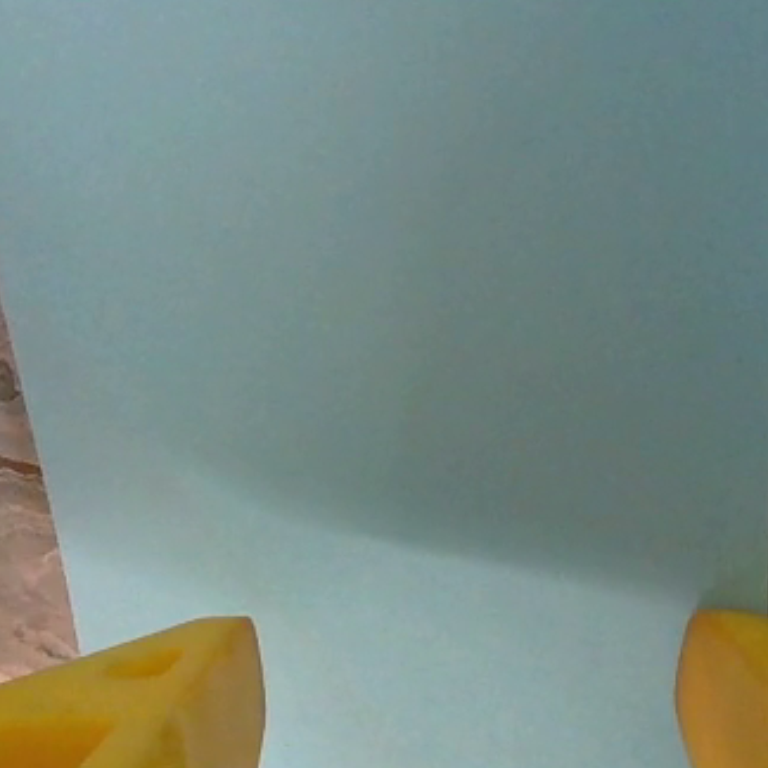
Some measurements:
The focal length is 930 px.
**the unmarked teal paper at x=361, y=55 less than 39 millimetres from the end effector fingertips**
No

